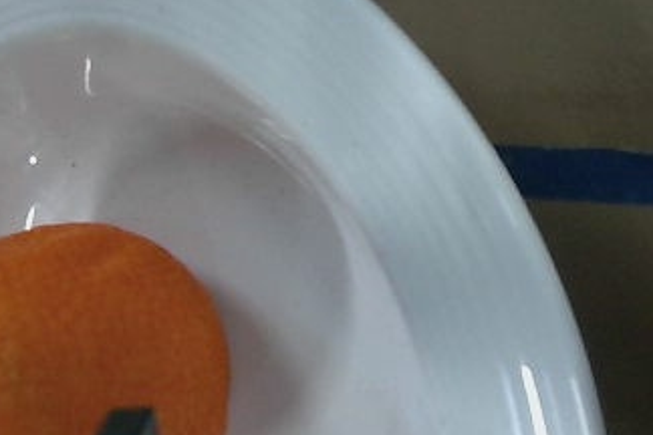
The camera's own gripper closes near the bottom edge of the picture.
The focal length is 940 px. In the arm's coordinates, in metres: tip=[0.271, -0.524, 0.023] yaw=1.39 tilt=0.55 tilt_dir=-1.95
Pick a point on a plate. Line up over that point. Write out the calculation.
Plate: at (93, 47)
Where the gripper would land: (437, 423)
Error right in the image ≈ -0.076 m
Error up in the image ≈ 0.066 m
Image right, in the arm's axes = (cos(yaw), sin(yaw)) = (cos(1.39), sin(1.39)) = (0.180, 0.984)
Image up, in the arm's axes = (-sin(yaw), cos(yaw)) = (-0.984, 0.180)
Move = error right × image right + error up × image up = -0.076 × (0.180, 0.984) + 0.066 × (-0.984, 0.180) = (-0.079, -0.063) m
Target = tip + move = (0.271, -0.524) + (-0.079, -0.063) = (0.192, -0.587) m
Length of the move = √((-0.079)² + (-0.063)²) = 0.101 m
Already lined up (within 0.02 m)? 0.101 ≥ 0.02, so no
